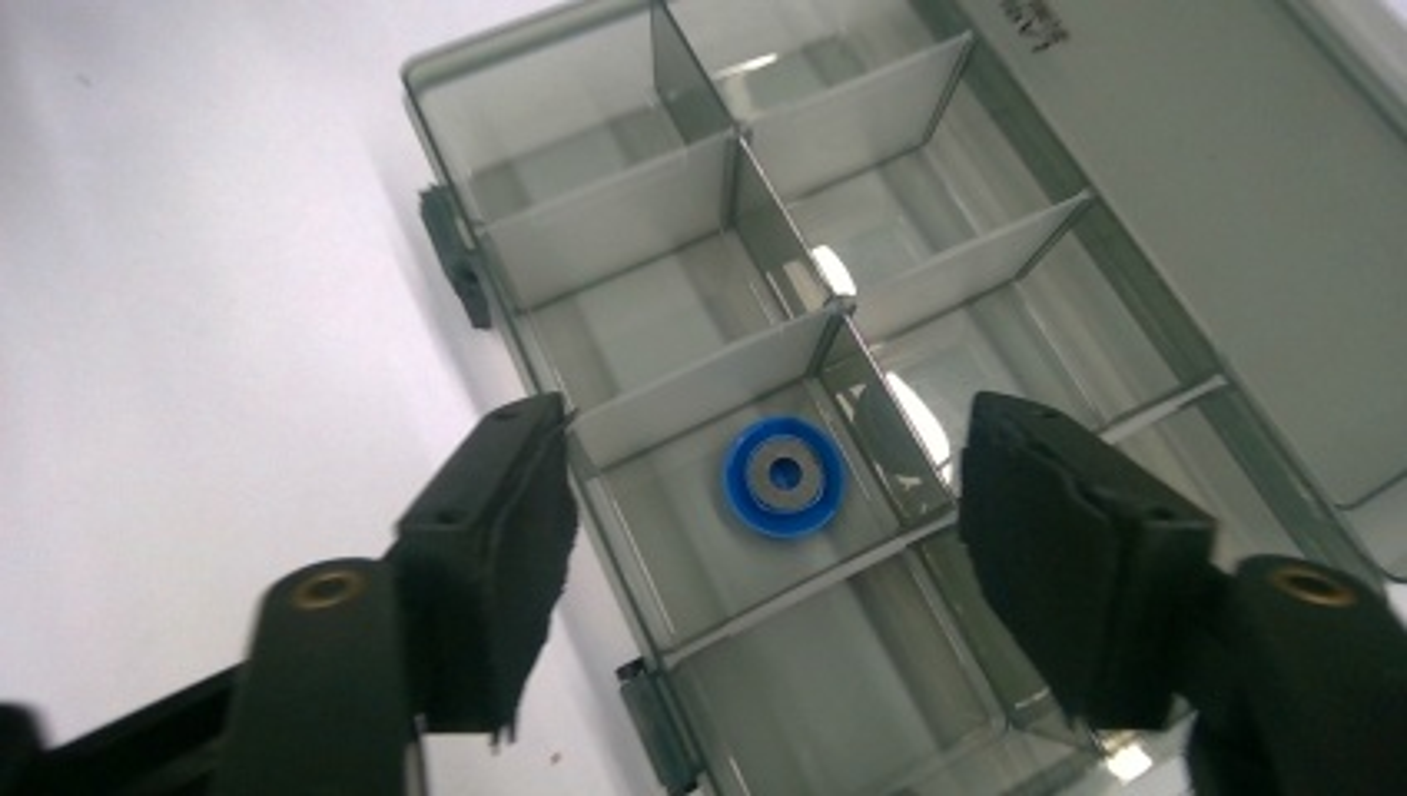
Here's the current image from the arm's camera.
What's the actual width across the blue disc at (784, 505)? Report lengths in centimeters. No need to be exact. Approx. 3 cm
